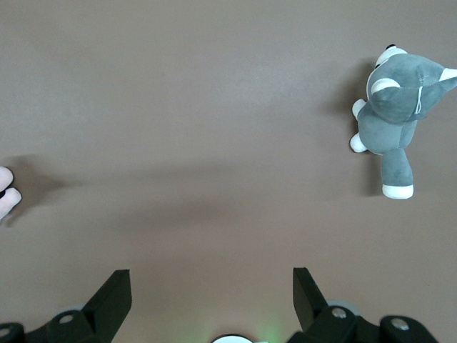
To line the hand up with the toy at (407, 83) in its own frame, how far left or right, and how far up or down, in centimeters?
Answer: Right: 29 cm, up: 17 cm
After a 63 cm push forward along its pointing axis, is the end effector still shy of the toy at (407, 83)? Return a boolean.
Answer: False
